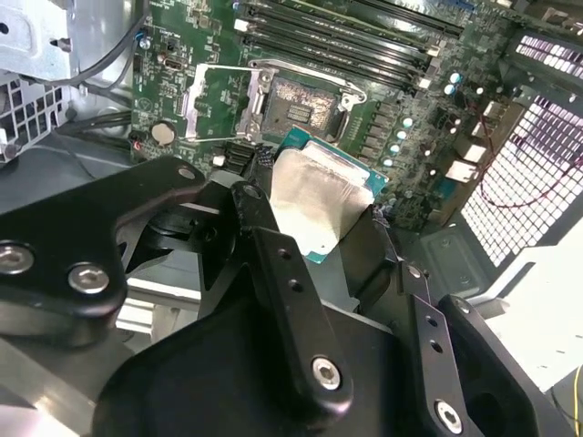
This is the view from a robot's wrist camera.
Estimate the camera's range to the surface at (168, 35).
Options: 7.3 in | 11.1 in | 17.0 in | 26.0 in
11.1 in
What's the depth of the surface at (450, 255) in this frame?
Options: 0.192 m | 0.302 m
0.302 m
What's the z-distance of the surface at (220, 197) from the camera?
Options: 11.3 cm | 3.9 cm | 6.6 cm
11.3 cm
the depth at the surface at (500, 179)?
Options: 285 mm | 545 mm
285 mm
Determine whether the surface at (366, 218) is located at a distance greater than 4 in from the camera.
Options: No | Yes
Yes
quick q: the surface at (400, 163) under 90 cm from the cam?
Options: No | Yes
Yes
